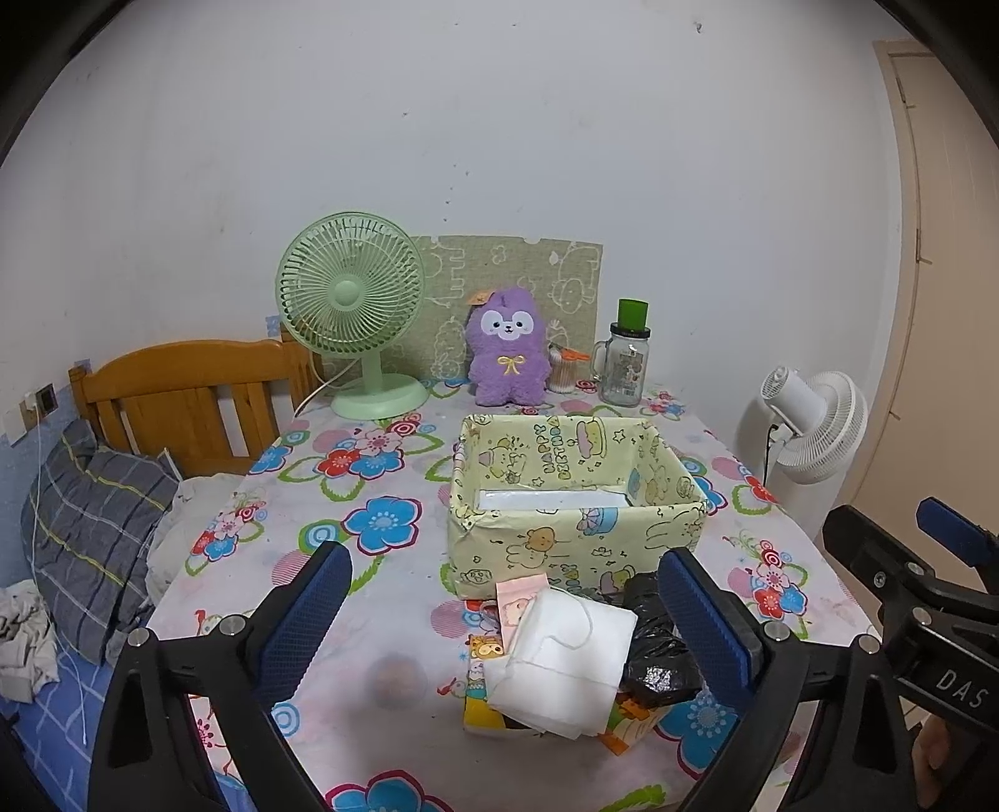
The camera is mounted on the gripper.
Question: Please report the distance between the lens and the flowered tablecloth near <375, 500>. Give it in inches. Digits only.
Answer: 16.1

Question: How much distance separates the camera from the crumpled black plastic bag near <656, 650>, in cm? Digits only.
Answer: 19.7

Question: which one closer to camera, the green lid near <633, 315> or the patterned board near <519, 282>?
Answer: green lid

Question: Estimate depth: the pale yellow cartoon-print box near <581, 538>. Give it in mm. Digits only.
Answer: 258

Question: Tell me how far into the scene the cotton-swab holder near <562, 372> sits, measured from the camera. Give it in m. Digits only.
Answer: 0.691

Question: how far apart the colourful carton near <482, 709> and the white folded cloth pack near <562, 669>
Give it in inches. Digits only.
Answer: 2.3

